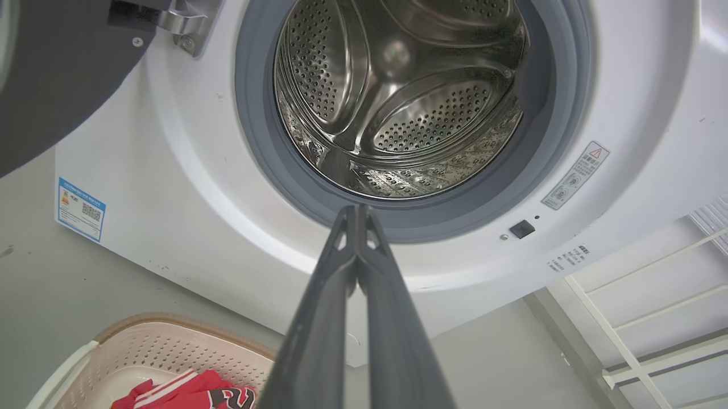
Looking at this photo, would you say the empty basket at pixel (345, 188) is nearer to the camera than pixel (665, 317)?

not visible

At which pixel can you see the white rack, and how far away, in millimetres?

(623, 351), 1619mm

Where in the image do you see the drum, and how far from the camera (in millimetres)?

(398, 96), 634mm

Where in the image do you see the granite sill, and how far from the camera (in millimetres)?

not in view

